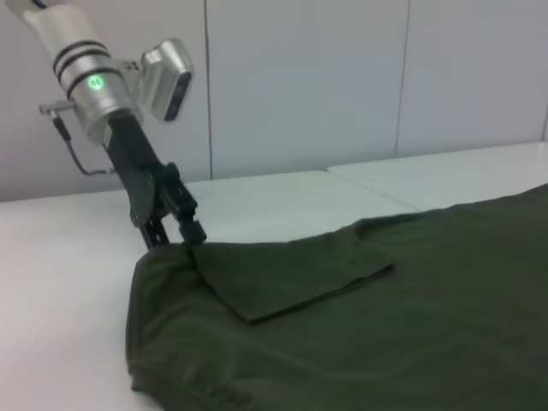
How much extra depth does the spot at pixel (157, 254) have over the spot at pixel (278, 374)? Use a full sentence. Taking the spot at pixel (278, 374) as the reference, the spot at pixel (157, 254) is farther away by 5.2in.
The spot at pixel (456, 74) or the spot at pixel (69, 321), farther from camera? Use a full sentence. Given the spot at pixel (456, 74) and the spot at pixel (69, 321), the farther one from the lens is the spot at pixel (456, 74).
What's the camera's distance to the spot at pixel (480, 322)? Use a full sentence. Looking through the camera, the spot at pixel (480, 322) is about 17.2in away.
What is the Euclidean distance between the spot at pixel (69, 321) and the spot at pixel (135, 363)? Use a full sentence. The actual distance between the spot at pixel (69, 321) and the spot at pixel (135, 363) is close to 3.7in.
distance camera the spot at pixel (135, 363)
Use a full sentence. In camera coordinates, the spot at pixel (135, 363) has a depth of 14.6in.
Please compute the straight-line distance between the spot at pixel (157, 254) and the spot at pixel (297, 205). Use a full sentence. The real-world distance between the spot at pixel (157, 254) and the spot at pixel (297, 205) is approximately 11.4in.
